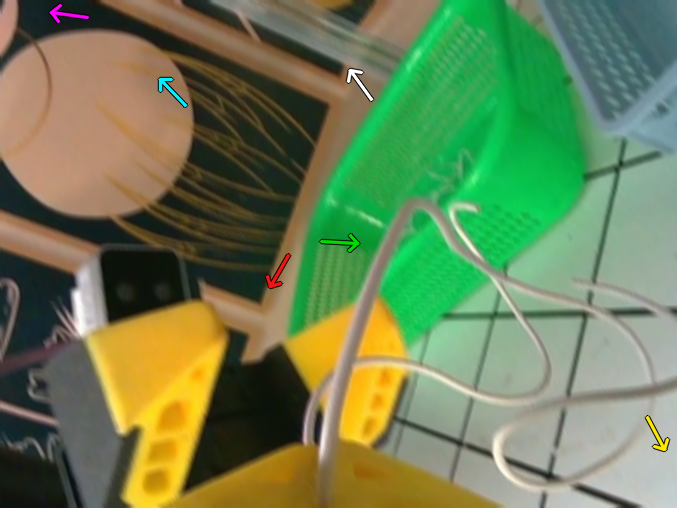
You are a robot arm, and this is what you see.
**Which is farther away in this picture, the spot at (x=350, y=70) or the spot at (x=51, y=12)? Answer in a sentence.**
The spot at (x=350, y=70) is further away.

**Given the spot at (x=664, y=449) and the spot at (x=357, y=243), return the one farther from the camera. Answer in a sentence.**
The spot at (x=357, y=243) is the farther one.

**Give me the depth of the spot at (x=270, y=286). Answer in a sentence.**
The depth is 31.4 inches.

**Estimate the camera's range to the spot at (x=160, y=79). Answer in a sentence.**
I'd estimate 30.7 inches.

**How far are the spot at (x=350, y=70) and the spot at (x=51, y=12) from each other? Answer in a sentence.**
That's roughly 16.3 inches.

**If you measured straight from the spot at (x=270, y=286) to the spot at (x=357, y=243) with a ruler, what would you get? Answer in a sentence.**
The distance is about 6.0 inches.

